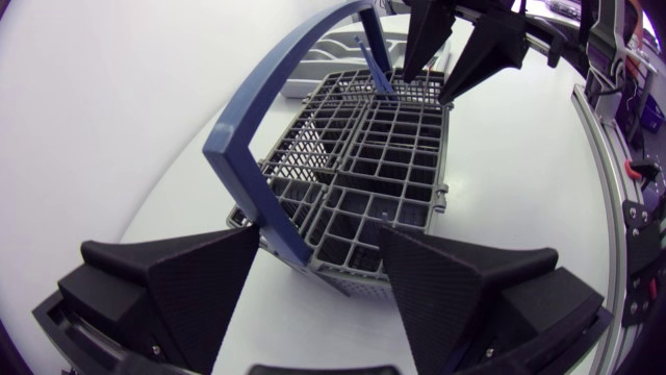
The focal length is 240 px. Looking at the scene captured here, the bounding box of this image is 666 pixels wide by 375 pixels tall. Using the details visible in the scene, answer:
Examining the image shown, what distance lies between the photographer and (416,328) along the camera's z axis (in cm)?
6.4

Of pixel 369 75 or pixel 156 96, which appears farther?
pixel 156 96

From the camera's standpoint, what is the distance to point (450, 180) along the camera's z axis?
0.264 m

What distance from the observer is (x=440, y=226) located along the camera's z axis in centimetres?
23.2

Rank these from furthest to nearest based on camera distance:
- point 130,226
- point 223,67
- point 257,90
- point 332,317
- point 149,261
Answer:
point 223,67
point 130,226
point 332,317
point 257,90
point 149,261

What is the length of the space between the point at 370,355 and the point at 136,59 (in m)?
0.710

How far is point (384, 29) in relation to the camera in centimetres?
66.8

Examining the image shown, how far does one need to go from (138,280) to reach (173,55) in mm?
659

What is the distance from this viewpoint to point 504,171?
0.241 meters

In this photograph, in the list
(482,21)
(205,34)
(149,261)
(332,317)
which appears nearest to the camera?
(149,261)

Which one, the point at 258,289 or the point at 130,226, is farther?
the point at 130,226

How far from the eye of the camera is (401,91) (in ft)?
0.684

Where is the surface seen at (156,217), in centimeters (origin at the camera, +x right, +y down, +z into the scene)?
(-36.0, 10.2, 41.2)

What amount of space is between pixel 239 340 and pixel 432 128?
299 millimetres

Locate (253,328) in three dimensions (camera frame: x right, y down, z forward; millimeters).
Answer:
(-80, 182, 219)

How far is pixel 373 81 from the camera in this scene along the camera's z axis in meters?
0.225

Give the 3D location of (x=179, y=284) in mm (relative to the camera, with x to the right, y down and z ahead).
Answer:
(-37, 29, 47)

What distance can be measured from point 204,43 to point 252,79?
0.643 metres

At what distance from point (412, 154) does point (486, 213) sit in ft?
0.489

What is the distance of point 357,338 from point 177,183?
472 mm

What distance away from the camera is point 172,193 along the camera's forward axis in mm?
445

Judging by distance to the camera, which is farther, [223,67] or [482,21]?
[223,67]

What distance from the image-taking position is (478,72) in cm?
13.1
